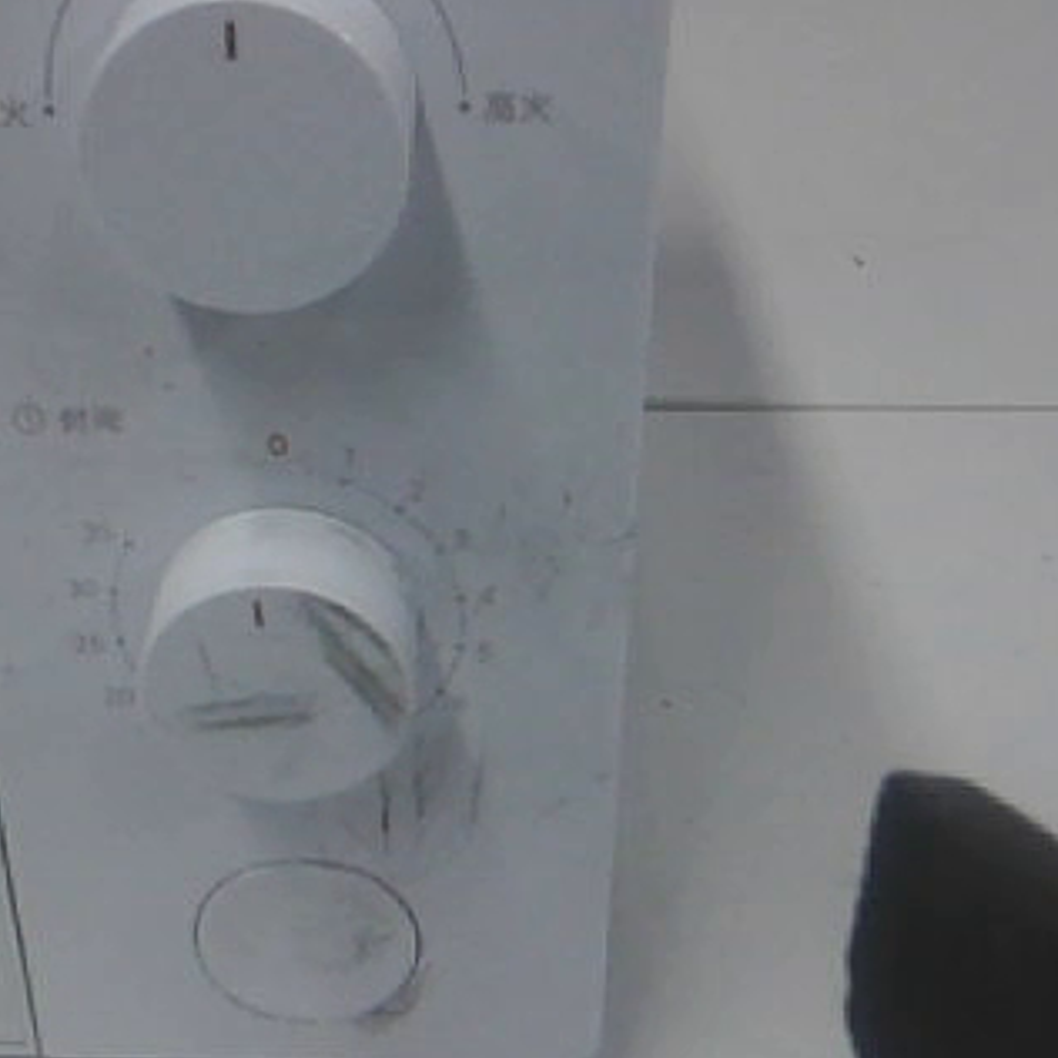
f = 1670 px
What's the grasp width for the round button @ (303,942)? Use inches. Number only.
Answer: 1.4
